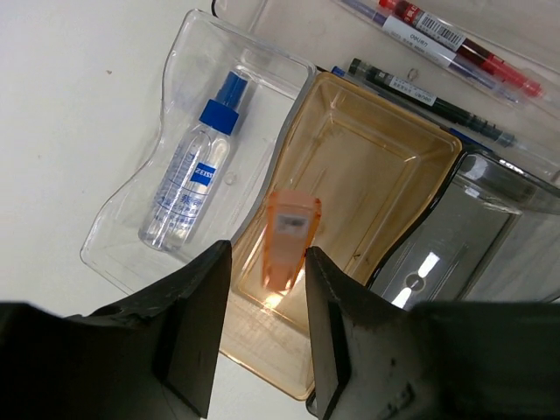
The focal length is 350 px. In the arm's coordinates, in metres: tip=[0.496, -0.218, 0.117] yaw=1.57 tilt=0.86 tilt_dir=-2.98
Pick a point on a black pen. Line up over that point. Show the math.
Black pen: at (364, 72)
Spot straight below the gripper: (297, 231)
Offset right in the picture ≈ 0.044 m
Offset up in the picture ≈ 0.106 m
Picture right, in the arm's axes = (cos(yaw), sin(yaw)) = (cos(1.57), sin(1.57)) = (0.001, 1.000)
Picture up, in the arm's axes = (-sin(yaw), cos(yaw)) = (-1.000, 0.001)
Move = offset right · picture right + offset up · picture up = 0.044 · (0.001, 1.000) + 0.106 · (-1.000, 0.001) = (-0.106, 0.044) m
Goal = tip + move = (0.496, -0.218) + (-0.106, 0.044) = (0.390, -0.174) m
Length of the move = √((-0.106)² + 0.044²) = 0.115 m
Lined up to begin with (within 0.02 m)? 0.115 ≥ 0.02, so no
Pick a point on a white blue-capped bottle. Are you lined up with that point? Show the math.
White blue-capped bottle: at (184, 196)
Spot straight below the gripper: (297, 231)
Offset right in the picture ≈ -0.071 m
Offset up in the picture ≈ 0.024 m
Picture right, in the arm's axes = (cos(yaw), sin(yaw)) = (cos(1.57), sin(1.57)) = (0.001, 1.000)
Picture up, in the arm's axes = (-sin(yaw), cos(yaw)) = (-1.000, 0.001)
Move = offset right · picture right + offset up · picture up = -0.071 · (0.001, 1.000) + 0.024 · (-1.000, 0.001) = (-0.024, -0.071) m
Goal = tip + move = (0.496, -0.218) + (-0.024, -0.071) = (0.472, -0.289) m
Length of the move = √((-0.024)² + (-0.071)²) = 0.075 m
Lined up (within 0.02 m)? 0.075 ≥ 0.02, so no
